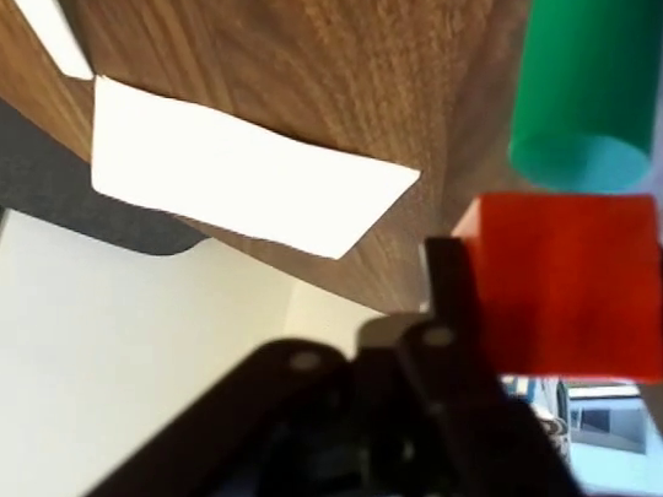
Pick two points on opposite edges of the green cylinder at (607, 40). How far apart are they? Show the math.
True span ≈ 2.7 cm
Endpoints: (525, 33), (660, 46)
Span in the image = sqrt((660 - 525)^2 + (46 - 33)^2) = 136 px
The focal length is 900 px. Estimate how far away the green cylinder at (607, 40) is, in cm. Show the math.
Depth = focal length * true span / span in the image = 900 * 2.7 / 136 = 17.9 cm
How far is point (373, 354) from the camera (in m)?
0.131
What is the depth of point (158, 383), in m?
1.570
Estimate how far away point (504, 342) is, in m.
0.140
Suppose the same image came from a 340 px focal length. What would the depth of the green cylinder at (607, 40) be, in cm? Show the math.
Depth = focal length * true span / span in the image = 340 * 2.7 / 136 = 6.8 cm
